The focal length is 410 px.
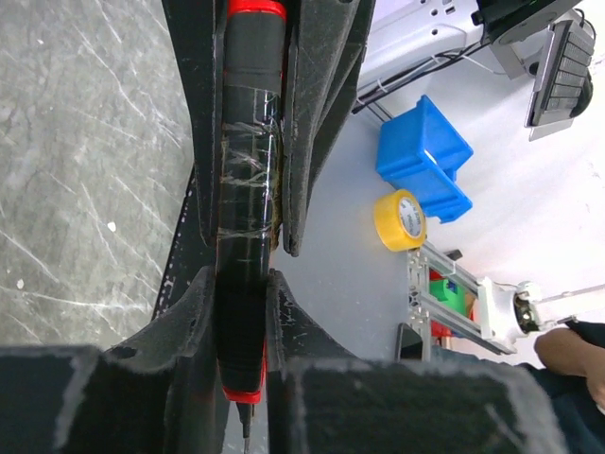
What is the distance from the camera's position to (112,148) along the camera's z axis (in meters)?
0.449

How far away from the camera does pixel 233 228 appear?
11.9cm

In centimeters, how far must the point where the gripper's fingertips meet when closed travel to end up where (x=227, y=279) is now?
2.5

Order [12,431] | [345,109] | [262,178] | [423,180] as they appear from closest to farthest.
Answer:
1. [12,431]
2. [262,178]
3. [345,109]
4. [423,180]

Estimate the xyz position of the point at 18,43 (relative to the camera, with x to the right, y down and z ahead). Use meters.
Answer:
(-0.300, -0.194, 0.402)

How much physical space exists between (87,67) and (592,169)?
148.6 cm

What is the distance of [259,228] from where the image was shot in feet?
0.392

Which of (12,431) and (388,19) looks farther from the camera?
(388,19)

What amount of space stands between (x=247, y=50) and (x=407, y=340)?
2.420ft

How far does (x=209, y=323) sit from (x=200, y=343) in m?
0.012

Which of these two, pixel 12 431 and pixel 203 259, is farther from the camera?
pixel 203 259

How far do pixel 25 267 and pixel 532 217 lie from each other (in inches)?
67.88

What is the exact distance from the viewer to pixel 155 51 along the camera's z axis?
1.744 feet

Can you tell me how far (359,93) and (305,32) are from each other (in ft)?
2.480

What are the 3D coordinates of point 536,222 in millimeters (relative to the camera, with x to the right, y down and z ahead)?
(912, -16, 1684)

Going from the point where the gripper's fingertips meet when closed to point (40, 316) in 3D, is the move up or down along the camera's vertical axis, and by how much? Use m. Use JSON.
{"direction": "down", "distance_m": 0.064}

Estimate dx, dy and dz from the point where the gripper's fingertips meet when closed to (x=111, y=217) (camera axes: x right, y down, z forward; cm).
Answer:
(-18.8, -2.9, 27.9)

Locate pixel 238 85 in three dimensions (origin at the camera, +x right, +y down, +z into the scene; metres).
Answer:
(-0.018, -0.039, 0.113)

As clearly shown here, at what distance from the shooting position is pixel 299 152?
12.1 centimetres

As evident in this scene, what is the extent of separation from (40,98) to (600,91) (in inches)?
49.47

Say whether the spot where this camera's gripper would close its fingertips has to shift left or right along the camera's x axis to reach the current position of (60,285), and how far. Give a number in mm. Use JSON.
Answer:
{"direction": "left", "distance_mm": 213}

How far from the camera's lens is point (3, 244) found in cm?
34.5

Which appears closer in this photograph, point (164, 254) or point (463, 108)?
point (164, 254)

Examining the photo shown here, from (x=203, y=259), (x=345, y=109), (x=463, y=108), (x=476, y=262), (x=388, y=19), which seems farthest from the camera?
(x=476, y=262)

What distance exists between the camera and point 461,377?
0.034m

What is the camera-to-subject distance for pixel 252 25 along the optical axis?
11.1 centimetres

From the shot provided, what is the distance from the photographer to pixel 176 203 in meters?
0.491
